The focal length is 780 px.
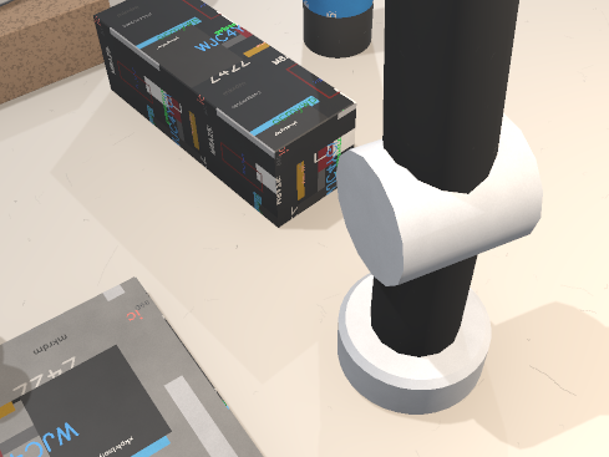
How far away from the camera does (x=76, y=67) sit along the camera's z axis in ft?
2.134

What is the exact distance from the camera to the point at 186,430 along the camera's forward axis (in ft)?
1.372

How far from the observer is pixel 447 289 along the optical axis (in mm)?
383

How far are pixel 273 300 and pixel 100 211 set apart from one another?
0.148m

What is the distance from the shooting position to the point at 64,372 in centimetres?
44.3

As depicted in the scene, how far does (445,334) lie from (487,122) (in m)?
0.141

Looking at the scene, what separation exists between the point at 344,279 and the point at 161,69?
19.6 centimetres

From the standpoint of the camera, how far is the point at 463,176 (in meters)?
0.328

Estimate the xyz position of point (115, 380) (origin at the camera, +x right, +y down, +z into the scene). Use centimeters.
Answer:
(-10.7, 8.6, 43.9)

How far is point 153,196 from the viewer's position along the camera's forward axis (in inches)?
21.97

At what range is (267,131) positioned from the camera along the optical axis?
495 mm

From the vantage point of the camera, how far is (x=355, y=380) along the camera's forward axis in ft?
1.447

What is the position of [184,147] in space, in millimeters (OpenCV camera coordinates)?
(-90, -61, 585)

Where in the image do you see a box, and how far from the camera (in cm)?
[228, 98], 51.8 cm

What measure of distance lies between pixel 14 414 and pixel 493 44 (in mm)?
317
